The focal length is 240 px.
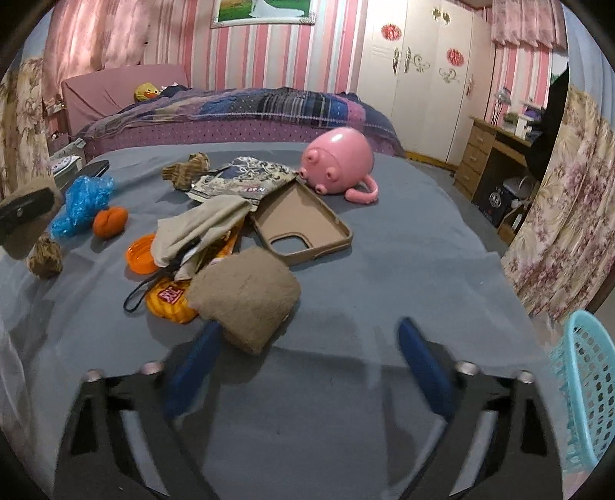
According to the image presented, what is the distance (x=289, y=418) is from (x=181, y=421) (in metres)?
0.058

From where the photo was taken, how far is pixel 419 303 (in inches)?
6.44

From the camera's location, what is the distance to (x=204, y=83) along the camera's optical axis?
92.44 inches

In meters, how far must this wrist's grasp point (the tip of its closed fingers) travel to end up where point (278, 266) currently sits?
0.036

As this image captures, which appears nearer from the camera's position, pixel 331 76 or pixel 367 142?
pixel 367 142

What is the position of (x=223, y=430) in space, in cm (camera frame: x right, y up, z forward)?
(-4.2, -8.9, 8.8)

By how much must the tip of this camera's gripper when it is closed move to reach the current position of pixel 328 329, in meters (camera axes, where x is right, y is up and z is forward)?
(0.011, -0.012, 0.013)

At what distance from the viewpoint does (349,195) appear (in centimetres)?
26.5

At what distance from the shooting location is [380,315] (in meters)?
0.153

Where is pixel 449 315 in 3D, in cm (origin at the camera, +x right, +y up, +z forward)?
(10.9, -4.9, 15.6)

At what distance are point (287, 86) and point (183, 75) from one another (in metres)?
1.466

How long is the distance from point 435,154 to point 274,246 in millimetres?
2805

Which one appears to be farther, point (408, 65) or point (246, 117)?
point (408, 65)

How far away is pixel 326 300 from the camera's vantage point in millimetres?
160

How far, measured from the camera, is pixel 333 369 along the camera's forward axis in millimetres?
122

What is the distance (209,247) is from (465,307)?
8.22 inches

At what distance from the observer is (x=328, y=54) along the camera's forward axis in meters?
2.128

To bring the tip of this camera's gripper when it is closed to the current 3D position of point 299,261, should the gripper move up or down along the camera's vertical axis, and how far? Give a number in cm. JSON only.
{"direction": "up", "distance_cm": 3.0}

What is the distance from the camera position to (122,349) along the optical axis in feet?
0.353

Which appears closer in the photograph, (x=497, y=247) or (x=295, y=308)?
(x=295, y=308)

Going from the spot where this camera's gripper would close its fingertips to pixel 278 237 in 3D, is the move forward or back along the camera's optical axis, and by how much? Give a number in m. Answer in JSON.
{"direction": "forward", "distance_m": 0.077}

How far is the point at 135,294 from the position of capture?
0.462 ft

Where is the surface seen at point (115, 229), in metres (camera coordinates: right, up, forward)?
(-0.196, 0.023, 0.182)

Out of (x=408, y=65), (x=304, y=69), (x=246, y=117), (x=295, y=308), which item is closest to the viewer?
(x=295, y=308)

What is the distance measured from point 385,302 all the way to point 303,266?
2.65 inches

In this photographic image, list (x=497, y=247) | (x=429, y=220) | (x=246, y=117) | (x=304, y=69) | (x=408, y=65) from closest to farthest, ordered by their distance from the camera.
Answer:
(x=429, y=220), (x=246, y=117), (x=497, y=247), (x=408, y=65), (x=304, y=69)

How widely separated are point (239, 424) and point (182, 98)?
2.637m
